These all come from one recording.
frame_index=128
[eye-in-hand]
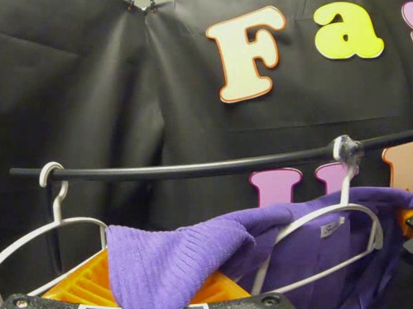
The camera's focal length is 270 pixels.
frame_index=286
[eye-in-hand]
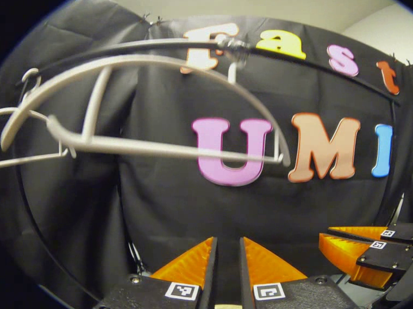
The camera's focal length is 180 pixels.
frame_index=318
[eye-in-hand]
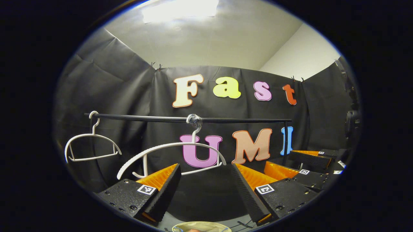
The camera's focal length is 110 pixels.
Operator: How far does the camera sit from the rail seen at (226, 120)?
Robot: 30.6 centimetres
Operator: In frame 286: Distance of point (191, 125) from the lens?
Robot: 68.4 centimetres
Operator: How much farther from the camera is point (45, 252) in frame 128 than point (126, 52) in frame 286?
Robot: 28.9 centimetres
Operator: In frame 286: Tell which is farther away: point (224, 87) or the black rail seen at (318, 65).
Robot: point (224, 87)
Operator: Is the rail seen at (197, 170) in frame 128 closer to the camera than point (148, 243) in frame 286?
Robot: yes
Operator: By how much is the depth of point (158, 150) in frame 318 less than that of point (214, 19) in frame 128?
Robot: 15.1 centimetres
